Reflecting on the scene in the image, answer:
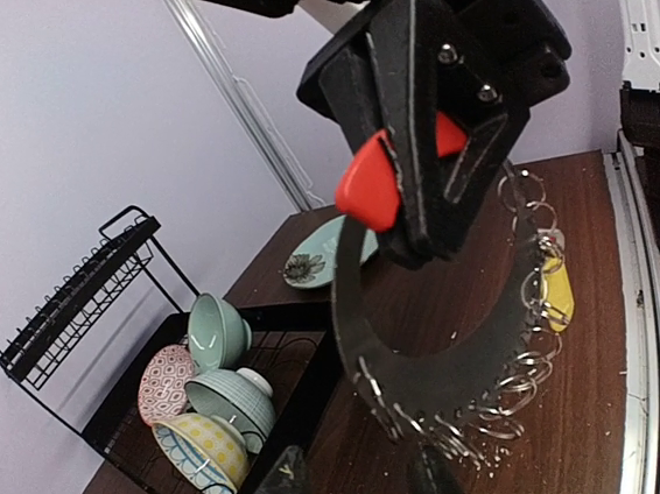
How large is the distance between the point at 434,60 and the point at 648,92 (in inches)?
14.09

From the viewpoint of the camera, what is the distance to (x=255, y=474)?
0.963 feet

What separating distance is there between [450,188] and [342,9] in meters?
0.088

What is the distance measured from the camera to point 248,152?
0.892m

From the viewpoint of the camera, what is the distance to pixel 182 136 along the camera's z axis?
0.760 metres

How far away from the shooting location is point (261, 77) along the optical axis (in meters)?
0.809

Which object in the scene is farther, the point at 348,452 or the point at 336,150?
the point at 336,150

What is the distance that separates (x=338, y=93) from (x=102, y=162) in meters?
0.657

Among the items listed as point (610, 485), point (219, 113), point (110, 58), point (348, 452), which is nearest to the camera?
point (610, 485)

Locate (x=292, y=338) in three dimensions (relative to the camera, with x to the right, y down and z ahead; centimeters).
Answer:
(-5.1, 12.2, 51.5)

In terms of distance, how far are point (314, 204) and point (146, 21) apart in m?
0.601

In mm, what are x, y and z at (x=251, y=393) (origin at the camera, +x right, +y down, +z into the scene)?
(-78, 142, 360)

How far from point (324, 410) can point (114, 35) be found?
0.787 metres

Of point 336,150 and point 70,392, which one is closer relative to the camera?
point 70,392

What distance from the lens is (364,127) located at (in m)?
0.114

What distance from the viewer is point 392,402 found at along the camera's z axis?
8.7cm

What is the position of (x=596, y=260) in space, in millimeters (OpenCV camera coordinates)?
(293, 13, 364)

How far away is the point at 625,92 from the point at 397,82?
377 millimetres

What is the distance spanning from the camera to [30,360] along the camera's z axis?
31.4cm

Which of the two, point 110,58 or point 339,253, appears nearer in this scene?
point 339,253

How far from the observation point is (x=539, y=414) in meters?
0.273

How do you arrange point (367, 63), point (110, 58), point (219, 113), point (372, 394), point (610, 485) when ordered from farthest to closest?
point (219, 113), point (110, 58), point (610, 485), point (367, 63), point (372, 394)

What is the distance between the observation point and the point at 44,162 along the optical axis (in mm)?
540
